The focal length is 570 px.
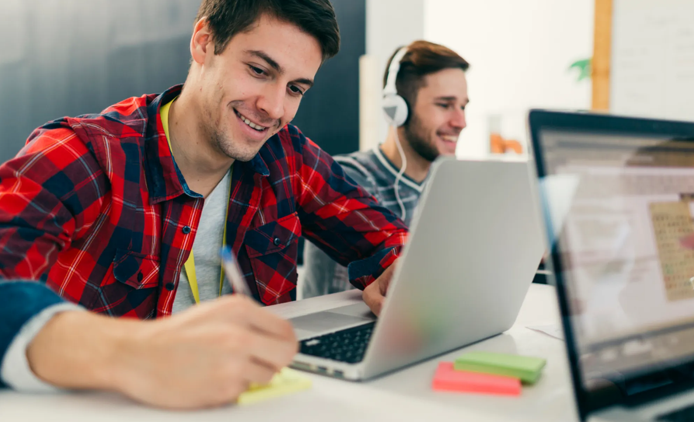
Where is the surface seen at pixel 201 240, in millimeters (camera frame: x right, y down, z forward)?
(-282, 58, 1112)

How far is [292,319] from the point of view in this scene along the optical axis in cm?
82

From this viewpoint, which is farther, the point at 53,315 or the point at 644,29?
the point at 644,29

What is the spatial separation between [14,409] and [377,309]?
0.48m

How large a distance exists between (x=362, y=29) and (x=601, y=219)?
7.14 feet

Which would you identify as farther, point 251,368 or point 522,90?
point 522,90

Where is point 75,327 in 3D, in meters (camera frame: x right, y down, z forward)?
(-0.23, 0.10, 0.50)

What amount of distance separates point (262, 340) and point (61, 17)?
349cm

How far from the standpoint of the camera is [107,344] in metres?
0.49

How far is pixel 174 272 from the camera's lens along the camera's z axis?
1.01 meters

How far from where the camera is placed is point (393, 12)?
2594 mm

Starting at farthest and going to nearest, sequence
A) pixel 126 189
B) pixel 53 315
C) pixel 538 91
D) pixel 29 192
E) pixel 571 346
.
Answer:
1. pixel 538 91
2. pixel 126 189
3. pixel 29 192
4. pixel 53 315
5. pixel 571 346

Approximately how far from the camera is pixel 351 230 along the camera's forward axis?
1.21 meters

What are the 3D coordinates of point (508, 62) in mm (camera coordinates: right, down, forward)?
(1377, -1262, 4780)

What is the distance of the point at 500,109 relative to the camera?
15.9 feet

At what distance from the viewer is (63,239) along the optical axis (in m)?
0.81

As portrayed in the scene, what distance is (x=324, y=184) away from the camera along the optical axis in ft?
4.06

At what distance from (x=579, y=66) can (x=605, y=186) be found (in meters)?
4.32

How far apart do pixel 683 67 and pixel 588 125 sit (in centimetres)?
176

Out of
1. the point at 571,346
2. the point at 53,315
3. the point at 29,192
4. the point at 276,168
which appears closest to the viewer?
the point at 571,346

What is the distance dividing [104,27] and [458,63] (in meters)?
2.15

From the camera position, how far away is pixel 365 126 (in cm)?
247
